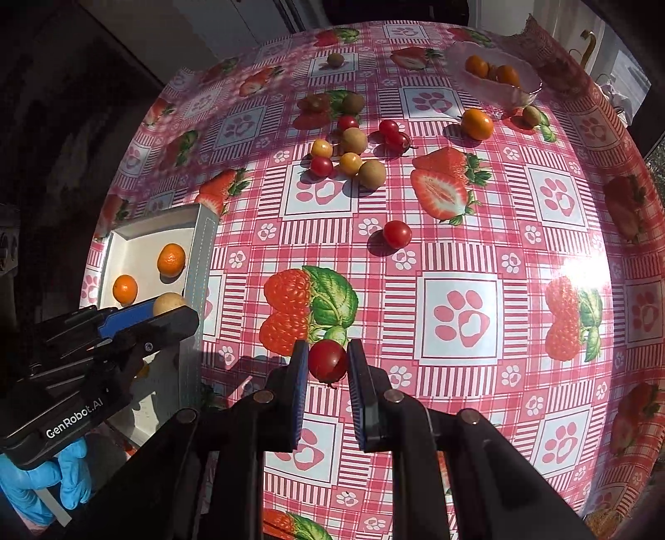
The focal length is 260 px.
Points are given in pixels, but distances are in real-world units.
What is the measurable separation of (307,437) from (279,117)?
367mm

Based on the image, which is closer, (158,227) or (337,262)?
(337,262)

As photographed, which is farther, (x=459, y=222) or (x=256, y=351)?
(x=256, y=351)

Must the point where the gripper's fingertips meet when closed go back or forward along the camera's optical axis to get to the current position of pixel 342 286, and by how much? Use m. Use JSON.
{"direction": "forward", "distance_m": 0.085}

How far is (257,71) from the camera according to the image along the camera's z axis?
0.337 metres

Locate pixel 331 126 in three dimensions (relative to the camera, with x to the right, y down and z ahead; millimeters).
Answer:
(6, -181, 256)

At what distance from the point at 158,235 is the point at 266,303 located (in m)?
0.205

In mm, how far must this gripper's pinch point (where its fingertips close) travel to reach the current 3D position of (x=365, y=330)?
79

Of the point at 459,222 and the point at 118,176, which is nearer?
the point at 459,222

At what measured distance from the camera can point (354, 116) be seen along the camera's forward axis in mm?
252

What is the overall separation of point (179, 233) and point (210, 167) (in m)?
0.099

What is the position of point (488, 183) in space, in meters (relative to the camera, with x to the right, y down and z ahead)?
(0.157, -0.096, 0.198)

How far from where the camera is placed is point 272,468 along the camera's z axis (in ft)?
0.636

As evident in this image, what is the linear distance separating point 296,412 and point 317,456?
16.1 centimetres

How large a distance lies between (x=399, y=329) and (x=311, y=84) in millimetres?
345

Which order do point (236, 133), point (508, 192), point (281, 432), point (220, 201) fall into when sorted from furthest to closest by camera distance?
point (236, 133) → point (220, 201) → point (508, 192) → point (281, 432)

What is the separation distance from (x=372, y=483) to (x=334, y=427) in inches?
2.57

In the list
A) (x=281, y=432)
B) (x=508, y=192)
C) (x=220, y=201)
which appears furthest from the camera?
(x=220, y=201)

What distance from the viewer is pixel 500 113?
0.206 meters

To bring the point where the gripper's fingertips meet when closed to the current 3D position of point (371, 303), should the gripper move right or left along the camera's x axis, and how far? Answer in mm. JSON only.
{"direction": "right", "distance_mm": 36}

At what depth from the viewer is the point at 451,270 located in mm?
191

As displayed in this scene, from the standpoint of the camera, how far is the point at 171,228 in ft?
0.939

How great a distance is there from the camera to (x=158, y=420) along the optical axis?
0.769ft

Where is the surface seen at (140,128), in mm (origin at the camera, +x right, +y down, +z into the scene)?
(-364, -302, 332)

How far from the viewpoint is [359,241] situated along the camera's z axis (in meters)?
0.219

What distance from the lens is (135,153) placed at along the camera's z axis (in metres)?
0.337

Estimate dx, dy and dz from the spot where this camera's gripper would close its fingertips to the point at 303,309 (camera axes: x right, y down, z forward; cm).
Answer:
(-2.1, -1.4, 9.0)
